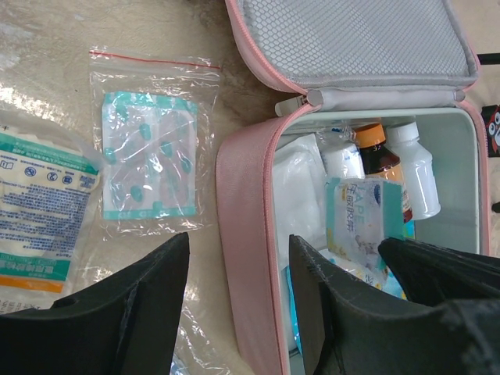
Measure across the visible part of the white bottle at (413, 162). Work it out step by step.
Real size ≈ 10.0 cm
Edge pixels: (400, 125), (432, 216)
Size in the image = √((432 − 400)² + (216 − 125)²) = 96 px
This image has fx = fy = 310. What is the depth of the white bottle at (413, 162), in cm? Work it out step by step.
Distance = focal length × real size ÷ size in the image = 310 × 10.0 ÷ 96 = 32.3 cm
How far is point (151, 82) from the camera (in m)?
0.218
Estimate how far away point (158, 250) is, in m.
0.119
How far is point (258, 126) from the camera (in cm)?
21.2
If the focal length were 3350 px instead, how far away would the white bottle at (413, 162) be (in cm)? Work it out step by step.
Distance = focal length × real size ÷ size in the image = 3350 × 10.0 ÷ 96 = 349.0 cm
